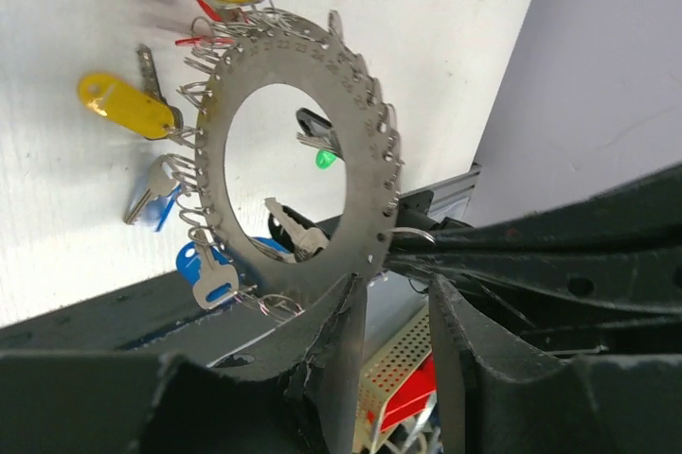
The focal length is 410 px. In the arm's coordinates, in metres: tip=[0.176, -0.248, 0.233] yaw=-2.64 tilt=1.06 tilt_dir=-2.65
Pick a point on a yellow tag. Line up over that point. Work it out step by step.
Yellow tag: at (112, 98)
Spot straight below the gripper: (54, 116)
Offset right in the image: about 0.026 m
Offset up in the image: about 0.000 m
Image right, in the arm's axes = (cos(yaw), sin(yaw)) = (cos(-2.64), sin(-2.64)) = (-0.877, -0.481)
Image up, in the arm's axes = (-sin(yaw), cos(yaw)) = (0.481, -0.877)
Move = offset right * image right + offset up * image up = 0.026 * (-0.877, -0.481) + 0.000 * (0.481, -0.877) = (-0.023, -0.013) m
New position = tip + move = (0.176, -0.248) + (-0.023, -0.013) = (0.153, -0.261) m
Distance to move = sqrt((-0.023)^2 + (-0.013)^2) = 0.026 m
Already lined up (within 0.02 m)? 0.026 >= 0.02, so no
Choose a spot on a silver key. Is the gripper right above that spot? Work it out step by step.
Silver key: at (162, 183)
Spot straight below the gripper: (54, 116)
Offset right in the image: about 0.026 m
Offset up in the image: about -0.065 m
Image right, in the arm's axes = (cos(yaw), sin(yaw)) = (cos(-2.64), sin(-2.64)) = (-0.877, -0.481)
Image up, in the arm's axes = (-sin(yaw), cos(yaw)) = (0.481, -0.877)
Move = offset right * image right + offset up * image up = 0.026 * (-0.877, -0.481) + (-0.065) * (0.481, -0.877) = (-0.054, 0.044) m
New position = tip + move = (0.176, -0.248) + (-0.054, 0.044) = (0.122, -0.204) m
Distance to move = sqrt((-0.054)^2 + 0.044^2) = 0.070 m
Lined up (within 0.02 m)? 0.070 >= 0.02, so no
